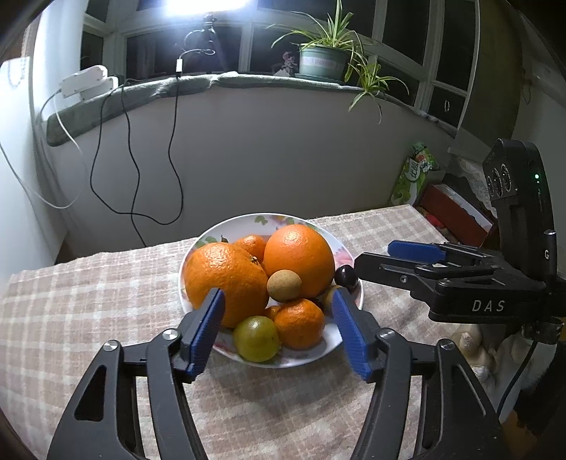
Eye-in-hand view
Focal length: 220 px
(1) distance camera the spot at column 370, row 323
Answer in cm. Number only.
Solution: 8.4
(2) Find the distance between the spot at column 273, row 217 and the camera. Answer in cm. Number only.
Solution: 26.6
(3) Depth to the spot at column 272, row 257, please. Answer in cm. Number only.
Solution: 19.1
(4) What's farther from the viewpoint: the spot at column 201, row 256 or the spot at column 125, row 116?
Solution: spot at column 125, row 116
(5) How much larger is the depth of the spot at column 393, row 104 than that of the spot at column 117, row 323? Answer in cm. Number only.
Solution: 37.8
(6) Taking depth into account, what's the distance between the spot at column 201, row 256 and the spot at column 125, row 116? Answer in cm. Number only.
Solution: 40.0
